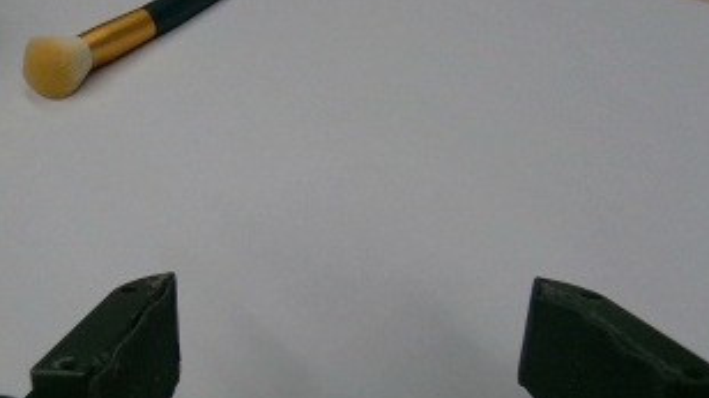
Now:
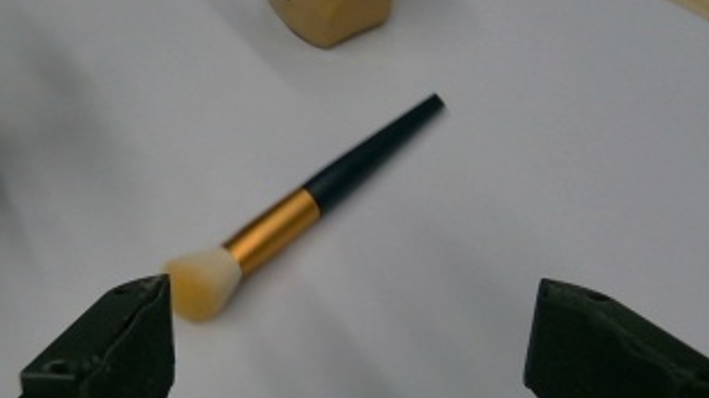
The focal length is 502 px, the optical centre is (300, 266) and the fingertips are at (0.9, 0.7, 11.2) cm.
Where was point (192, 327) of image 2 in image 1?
[47, 101]
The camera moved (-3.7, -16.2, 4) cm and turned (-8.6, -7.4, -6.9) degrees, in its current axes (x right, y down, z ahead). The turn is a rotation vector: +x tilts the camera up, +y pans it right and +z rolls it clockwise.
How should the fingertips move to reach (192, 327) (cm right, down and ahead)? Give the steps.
Same point in image 1: (47, 101)
Lens distortion: small
With the camera's turn undone = (47, 101) rotated by (8.6, 7.4, 6.9) degrees = (136, -2)
Disparity in y = -2 - 327 = -329 px
Pixels from centre = -2 - 266 = -268 px
Depth = (focal length * move down - pixels from centre * move ahead) / disparity = (502 * (-16.2) - (-268) * 4) / (-329) = (-8132.4 - (-1072)) / (-329) = -7060.4 / (-329) = 21.5 cm
Right of the camera = (x - centre x) * depth / focal length = (192 - 300) * 21.5 / 502 = -4.6 cm
Down from the camera = (y - centre y) * depth / focal length = (327 - 266) * 21.5 / 502 = 2.6 cm
Offset = (right, down, depth) - fingertips = (-4.6, 2.6, 21.5) - (0.9, 0.7, 11.2) = (-5.5, 1.9, 10.3) cm
If I closed now, would that point be between the fingertips? no
